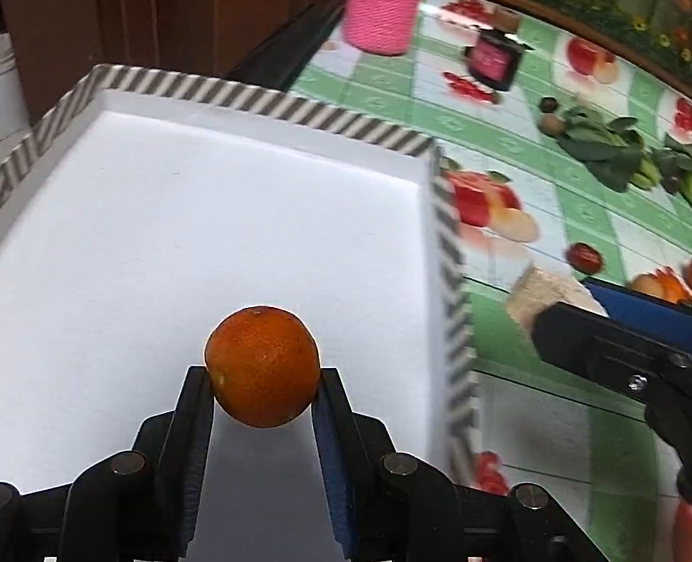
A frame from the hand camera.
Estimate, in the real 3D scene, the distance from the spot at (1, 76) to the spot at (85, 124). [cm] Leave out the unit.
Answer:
154.9
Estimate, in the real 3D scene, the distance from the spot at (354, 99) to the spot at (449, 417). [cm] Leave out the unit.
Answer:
27.8
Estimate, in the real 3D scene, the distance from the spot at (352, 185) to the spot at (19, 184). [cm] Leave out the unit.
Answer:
19.0
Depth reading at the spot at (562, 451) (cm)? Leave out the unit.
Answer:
19.3
